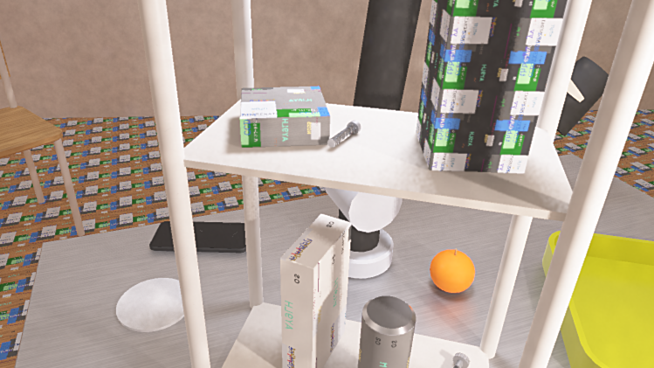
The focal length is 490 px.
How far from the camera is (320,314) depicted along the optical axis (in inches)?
21.00

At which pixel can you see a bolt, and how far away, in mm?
(459,364), 588 mm

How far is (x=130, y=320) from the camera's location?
64.8cm

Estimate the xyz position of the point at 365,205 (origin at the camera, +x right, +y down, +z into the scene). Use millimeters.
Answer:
(54, 30, 684)

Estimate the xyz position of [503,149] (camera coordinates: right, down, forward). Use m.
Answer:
(0.136, -0.026, 0.381)

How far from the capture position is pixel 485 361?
0.610 m

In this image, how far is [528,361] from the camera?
1.323 feet

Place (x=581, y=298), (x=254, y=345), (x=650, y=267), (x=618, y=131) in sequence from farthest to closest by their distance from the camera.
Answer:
(x=650, y=267)
(x=581, y=298)
(x=254, y=345)
(x=618, y=131)

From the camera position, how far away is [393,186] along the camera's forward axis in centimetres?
36.8

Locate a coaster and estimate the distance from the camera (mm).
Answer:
[151,305], 674 mm

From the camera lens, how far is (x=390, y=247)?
0.759m

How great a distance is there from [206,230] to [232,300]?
0.567 ft

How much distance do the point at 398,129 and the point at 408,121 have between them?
0.084ft

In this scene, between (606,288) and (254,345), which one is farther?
(606,288)

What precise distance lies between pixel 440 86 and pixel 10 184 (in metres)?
2.533

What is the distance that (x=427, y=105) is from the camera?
405 mm

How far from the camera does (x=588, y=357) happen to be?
0.578 m

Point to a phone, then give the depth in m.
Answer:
(205, 237), 0.809 m

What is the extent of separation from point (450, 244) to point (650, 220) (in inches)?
15.38

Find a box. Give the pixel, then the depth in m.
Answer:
(314, 296), 0.505 m

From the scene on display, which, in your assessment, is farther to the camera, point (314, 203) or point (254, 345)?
point (314, 203)
